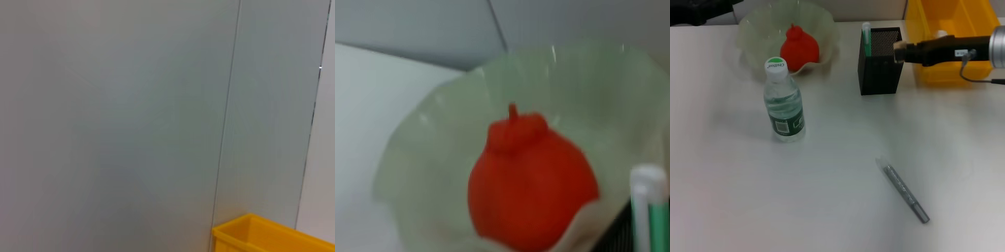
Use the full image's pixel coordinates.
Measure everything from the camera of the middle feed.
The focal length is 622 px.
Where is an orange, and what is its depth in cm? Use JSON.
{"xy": [529, 184], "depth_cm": 38.2}
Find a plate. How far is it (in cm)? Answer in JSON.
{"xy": [411, 164], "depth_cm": 46.6}
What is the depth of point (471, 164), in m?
0.497
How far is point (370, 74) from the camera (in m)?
0.717
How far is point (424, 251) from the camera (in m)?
0.404
